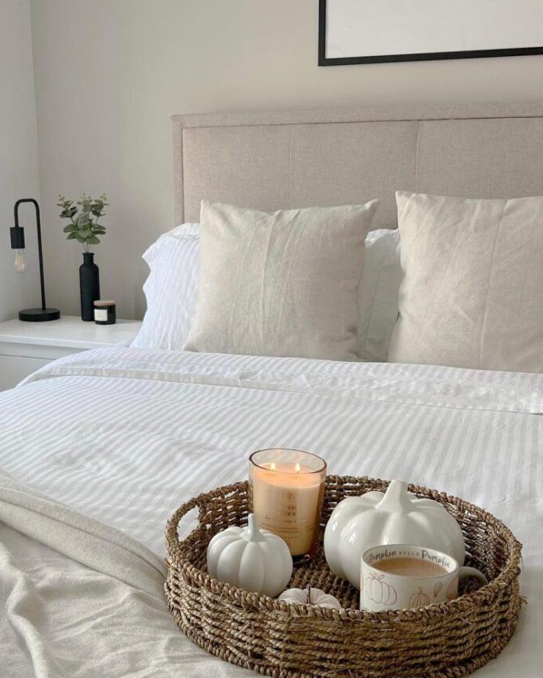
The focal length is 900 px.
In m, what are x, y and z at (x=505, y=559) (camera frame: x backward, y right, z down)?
(-1.03, 0.27, 0.25)

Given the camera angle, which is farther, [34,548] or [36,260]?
[36,260]

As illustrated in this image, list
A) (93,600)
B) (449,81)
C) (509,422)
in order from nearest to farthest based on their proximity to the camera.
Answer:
1. (93,600)
2. (509,422)
3. (449,81)

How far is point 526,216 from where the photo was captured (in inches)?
85.3

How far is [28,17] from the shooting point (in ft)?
10.8

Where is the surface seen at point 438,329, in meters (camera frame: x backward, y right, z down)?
(-2.16, 0.40, -0.02)

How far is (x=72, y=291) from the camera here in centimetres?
339

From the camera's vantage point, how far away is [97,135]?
3260 millimetres

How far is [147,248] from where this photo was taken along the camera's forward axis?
3.21 meters

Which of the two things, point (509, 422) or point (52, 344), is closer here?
point (509, 422)

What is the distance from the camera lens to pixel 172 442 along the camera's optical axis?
5.32 feet

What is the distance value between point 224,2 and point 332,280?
4.00ft

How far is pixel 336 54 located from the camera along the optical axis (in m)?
2.88

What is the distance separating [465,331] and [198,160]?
4.05 ft

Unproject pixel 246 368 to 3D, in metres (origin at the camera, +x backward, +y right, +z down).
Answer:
(-2.10, -0.06, 0.07)

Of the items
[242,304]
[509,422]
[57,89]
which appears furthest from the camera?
[57,89]

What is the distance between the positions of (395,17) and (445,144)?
443 millimetres

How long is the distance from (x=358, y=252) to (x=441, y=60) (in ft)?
2.58

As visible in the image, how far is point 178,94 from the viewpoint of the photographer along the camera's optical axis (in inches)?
123

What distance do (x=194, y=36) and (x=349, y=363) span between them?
4.84 feet

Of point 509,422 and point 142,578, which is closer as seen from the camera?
point 142,578

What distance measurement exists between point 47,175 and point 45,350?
0.78m

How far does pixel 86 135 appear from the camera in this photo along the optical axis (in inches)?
129
